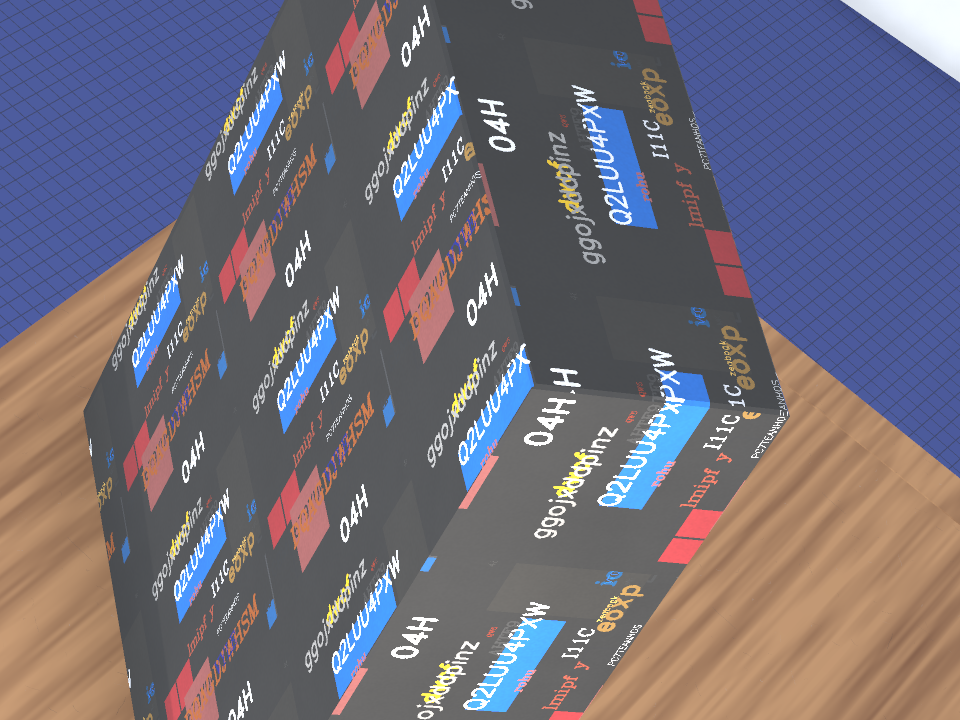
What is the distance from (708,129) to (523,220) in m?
2.94

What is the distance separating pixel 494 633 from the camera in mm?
808

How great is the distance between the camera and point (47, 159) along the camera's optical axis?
330.8 centimetres

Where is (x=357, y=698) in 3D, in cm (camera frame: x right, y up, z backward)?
(-2.7, -7.4, -81.7)

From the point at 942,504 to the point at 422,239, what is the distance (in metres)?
0.35

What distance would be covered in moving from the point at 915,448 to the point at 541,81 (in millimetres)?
343

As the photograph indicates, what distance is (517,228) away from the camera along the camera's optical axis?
0.77 metres

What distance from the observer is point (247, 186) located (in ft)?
2.95

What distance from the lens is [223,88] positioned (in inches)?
136.19

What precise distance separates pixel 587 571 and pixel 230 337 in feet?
0.47

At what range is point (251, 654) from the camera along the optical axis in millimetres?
867

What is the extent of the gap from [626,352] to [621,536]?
0.160 ft

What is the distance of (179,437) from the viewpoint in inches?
36.47

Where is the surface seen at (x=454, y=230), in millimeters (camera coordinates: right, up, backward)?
(-5, 27, -786)

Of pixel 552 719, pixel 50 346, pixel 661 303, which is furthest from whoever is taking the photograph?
pixel 50 346

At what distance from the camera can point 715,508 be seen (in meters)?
0.79

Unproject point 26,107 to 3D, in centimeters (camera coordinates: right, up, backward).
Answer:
(-40.6, 22.6, -334.1)

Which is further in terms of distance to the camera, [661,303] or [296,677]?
[296,677]

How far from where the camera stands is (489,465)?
76.1 centimetres

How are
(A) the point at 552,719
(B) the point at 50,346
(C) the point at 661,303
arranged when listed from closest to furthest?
(C) the point at 661,303, (A) the point at 552,719, (B) the point at 50,346

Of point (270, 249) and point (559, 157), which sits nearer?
point (559, 157)
